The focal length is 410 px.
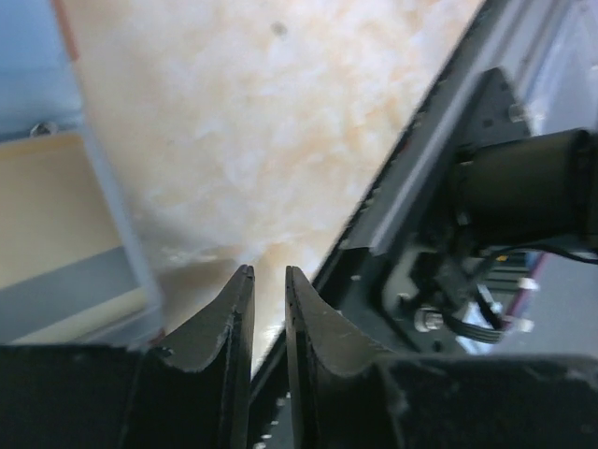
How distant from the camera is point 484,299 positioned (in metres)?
0.239

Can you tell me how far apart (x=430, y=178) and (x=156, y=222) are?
0.156 m

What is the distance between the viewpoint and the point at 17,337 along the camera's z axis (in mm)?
93

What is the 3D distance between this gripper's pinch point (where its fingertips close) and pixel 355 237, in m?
0.067

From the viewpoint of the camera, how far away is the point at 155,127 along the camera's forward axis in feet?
0.450

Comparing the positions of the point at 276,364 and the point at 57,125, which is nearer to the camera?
the point at 57,125

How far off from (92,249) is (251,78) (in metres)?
0.096

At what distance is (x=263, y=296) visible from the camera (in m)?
0.163

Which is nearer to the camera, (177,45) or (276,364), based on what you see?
(177,45)

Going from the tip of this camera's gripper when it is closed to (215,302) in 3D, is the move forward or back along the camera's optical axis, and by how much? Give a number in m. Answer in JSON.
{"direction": "back", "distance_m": 0.044}

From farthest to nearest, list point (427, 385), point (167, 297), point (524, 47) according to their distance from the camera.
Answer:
point (524, 47)
point (167, 297)
point (427, 385)

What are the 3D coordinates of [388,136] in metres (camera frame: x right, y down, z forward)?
(0.047, -0.047, 0.220)

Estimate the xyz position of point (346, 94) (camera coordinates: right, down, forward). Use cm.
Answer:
(2.3, -6.4, 20.0)

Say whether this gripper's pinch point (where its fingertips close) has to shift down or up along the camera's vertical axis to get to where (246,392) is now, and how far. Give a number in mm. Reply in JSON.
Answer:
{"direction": "down", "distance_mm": 23}

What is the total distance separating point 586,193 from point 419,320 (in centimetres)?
9.6

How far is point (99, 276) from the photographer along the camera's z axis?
0.352 ft

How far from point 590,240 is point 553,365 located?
17.7cm

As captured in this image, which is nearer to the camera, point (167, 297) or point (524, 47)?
point (167, 297)

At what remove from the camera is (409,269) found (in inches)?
8.34

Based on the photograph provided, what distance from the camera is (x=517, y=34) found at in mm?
323

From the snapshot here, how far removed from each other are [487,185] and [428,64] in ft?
0.274

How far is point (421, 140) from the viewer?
0.237 meters

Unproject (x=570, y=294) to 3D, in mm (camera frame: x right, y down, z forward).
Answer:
(232, 60, 362)

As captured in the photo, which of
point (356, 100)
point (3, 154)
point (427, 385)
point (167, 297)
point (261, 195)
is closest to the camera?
point (427, 385)

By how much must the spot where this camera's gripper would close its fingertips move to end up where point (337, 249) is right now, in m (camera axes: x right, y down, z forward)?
(0.029, -0.008, 0.045)

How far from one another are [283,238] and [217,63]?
75 millimetres

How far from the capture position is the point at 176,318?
0.457 ft
